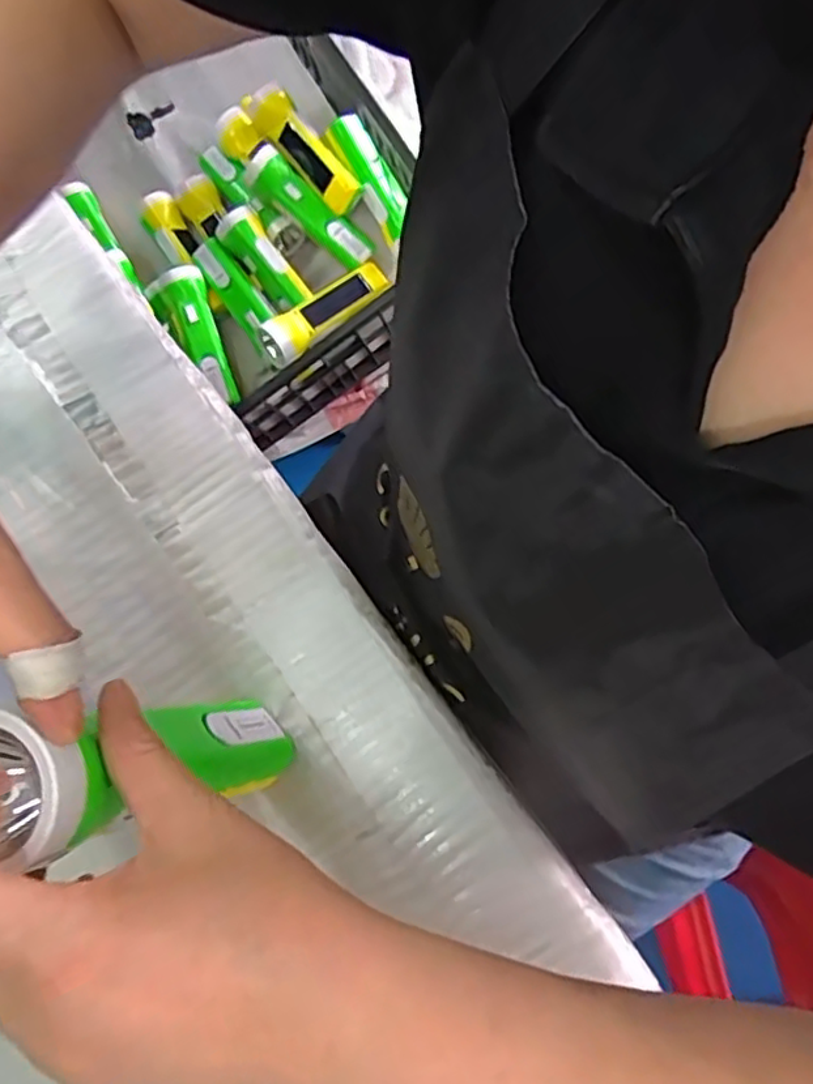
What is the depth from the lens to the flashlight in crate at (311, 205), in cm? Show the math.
Edge pixels: (252, 157), (362, 264)
Actual span parallel to the image plane ≈ 18.9 cm
Apparent span = √((362 - 252)² + (264 - 157)²) = 153 px
Focal length ≈ 750 px
Depth = focal length × actual span / apparent span = 750 × 18.9 / 153 = 92.6 cm
